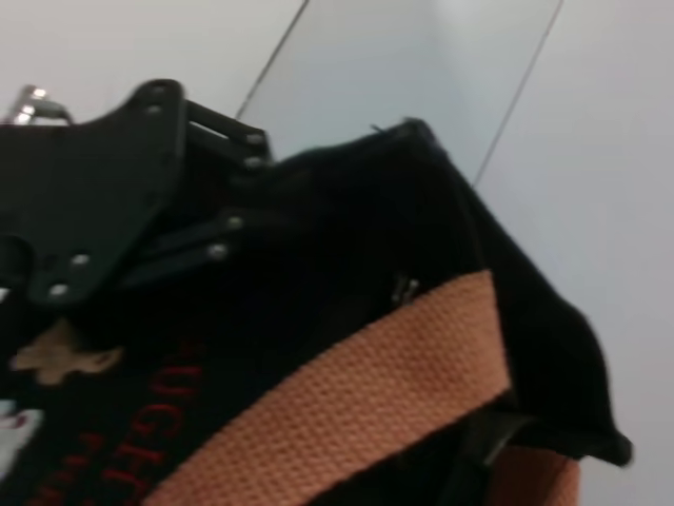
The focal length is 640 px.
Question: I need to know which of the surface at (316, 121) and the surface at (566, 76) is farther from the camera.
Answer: the surface at (316, 121)

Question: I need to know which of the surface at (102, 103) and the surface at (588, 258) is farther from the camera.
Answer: the surface at (102, 103)

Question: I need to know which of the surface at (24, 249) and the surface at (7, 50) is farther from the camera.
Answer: the surface at (7, 50)

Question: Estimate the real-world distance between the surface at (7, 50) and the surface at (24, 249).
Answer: 0.592 m

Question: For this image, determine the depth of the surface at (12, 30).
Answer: 0.649 m

